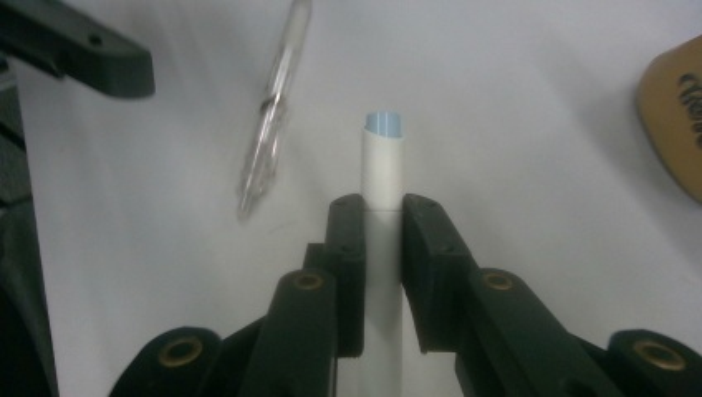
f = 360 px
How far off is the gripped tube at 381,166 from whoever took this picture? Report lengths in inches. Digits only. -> 3.3
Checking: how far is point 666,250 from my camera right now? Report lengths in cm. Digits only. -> 15.9
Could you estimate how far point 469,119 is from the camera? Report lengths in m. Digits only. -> 0.186
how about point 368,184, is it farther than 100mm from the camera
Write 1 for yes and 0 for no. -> 0
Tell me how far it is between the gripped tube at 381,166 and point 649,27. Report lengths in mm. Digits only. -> 214
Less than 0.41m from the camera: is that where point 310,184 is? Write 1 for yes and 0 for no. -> 1
